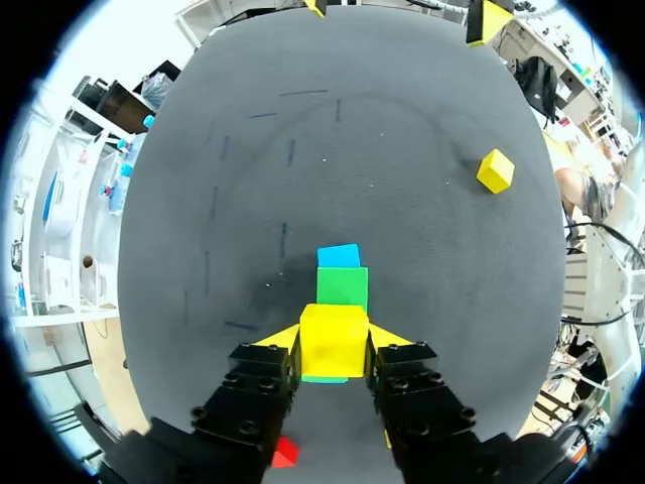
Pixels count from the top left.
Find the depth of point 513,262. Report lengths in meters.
0.170 m

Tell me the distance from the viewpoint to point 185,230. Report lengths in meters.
0.200 m

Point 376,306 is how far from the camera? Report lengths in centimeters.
17.9 cm

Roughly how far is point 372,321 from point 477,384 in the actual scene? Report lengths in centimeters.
15.9 cm

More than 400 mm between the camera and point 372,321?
no

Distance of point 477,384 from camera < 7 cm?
no

